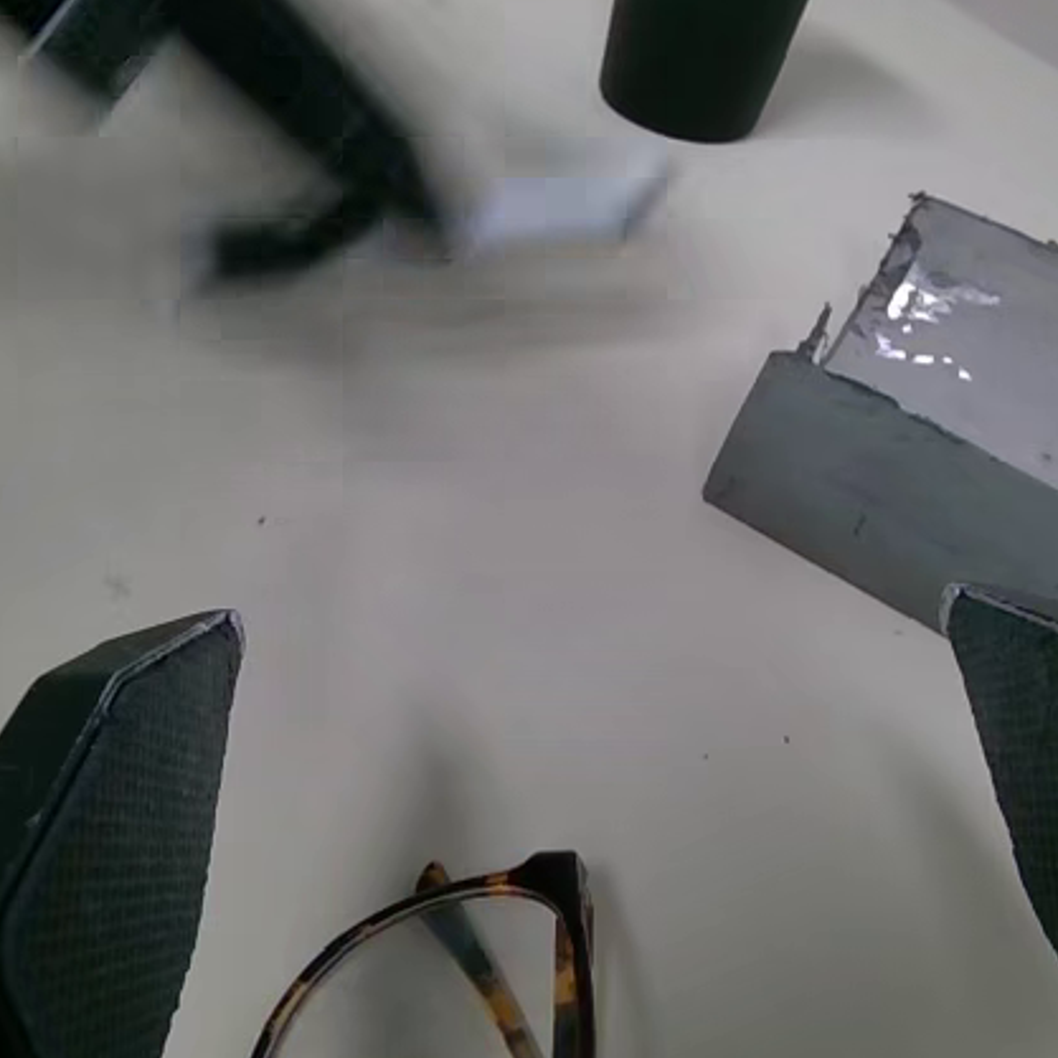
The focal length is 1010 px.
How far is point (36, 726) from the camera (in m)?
0.07
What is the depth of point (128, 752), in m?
0.07
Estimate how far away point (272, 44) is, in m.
0.18
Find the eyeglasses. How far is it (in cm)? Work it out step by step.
Location: (442, 1041)
Opposite edges: (267, 1021), (594, 1021)
Span in the image = 594 − 267 = 327 px
Actual span ≈ 4.5 cm
Depth = focal length × actual span / span in the image = 1010 × 4.5 / 327 = 13.9 cm
